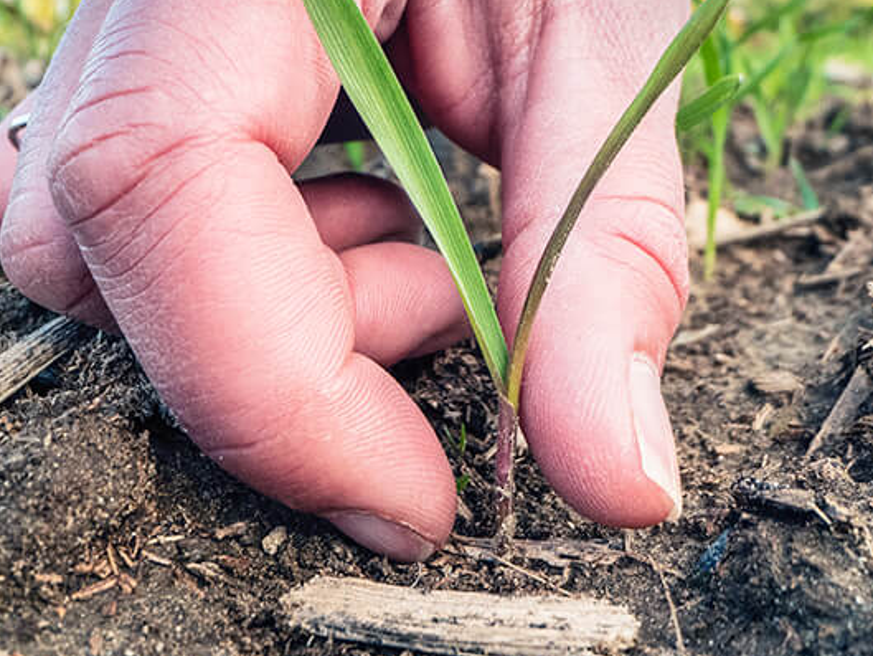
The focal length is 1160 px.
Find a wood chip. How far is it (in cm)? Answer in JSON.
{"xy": [464, 622], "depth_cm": 16.4}
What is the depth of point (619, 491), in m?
0.166
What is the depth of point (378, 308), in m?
0.191
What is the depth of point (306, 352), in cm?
16.1
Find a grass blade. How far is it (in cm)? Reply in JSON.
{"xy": [618, 141], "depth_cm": 14.6}
